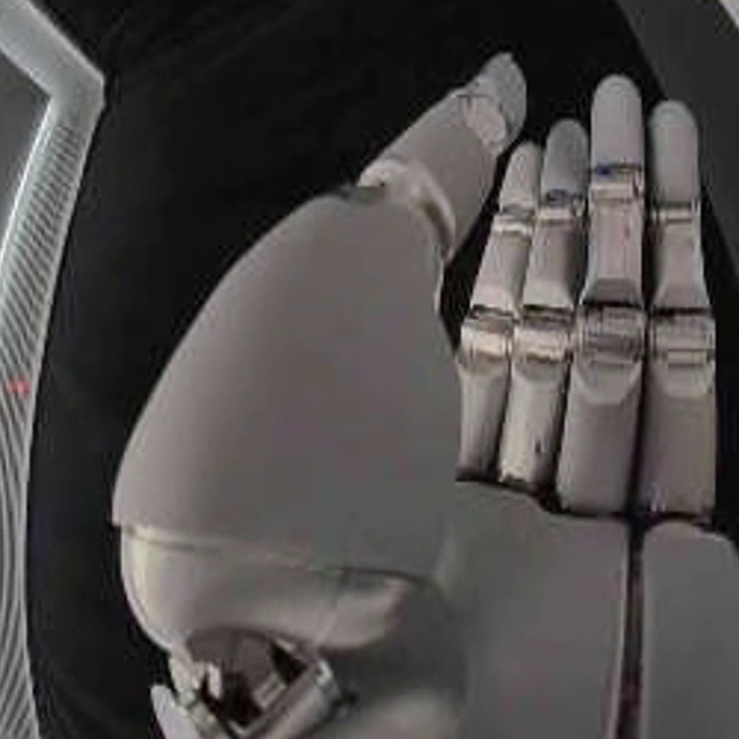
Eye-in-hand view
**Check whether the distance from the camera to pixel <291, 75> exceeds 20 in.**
Yes.

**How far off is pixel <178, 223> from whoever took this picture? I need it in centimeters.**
Its depth is about 116.4 cm.

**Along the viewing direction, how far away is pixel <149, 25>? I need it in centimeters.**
It's 127.8 cm away.

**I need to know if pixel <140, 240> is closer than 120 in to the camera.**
Yes.

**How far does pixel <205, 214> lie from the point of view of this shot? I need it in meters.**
Somewhere near 1.117 m.

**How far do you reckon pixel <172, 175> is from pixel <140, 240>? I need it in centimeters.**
It's about 21.5 cm.

